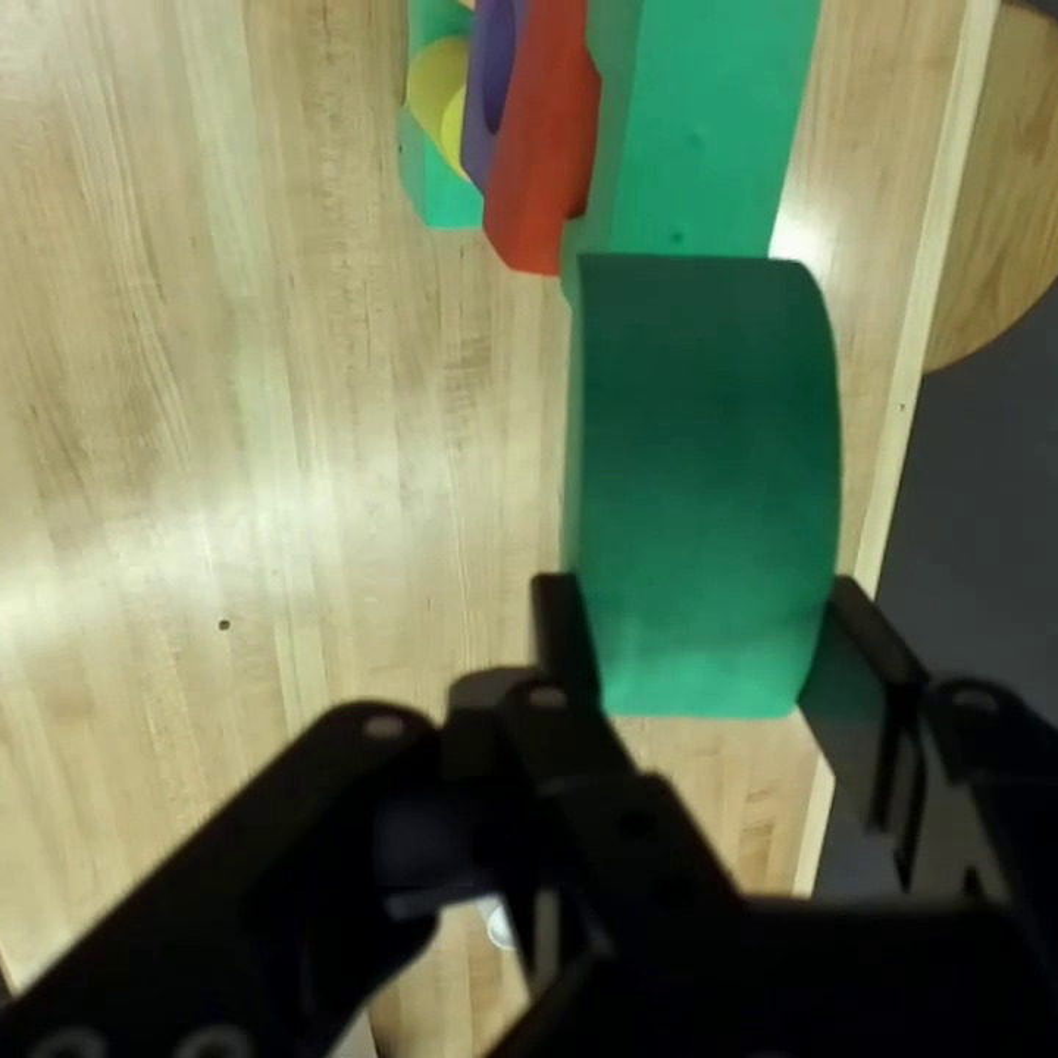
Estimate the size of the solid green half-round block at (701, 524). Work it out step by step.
Actual size ≈ 7.4 cm
Edge pixels: (696, 715), (709, 260)
Apparent size = sqrt((709 - 696)^2 + (715 - 260)^2) = 455 px
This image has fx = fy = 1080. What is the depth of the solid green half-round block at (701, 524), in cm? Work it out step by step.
Distance = focal length * actual size / apparent size = 1080 * 7.4 / 455 = 17.6 cm
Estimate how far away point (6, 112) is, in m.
0.469
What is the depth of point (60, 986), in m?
0.082
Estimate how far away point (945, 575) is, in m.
2.277
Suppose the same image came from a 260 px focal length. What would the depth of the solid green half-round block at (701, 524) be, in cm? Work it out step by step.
Distance = focal length * actual size / apparent size = 260 * 7.4 / 455 = 4.2 cm
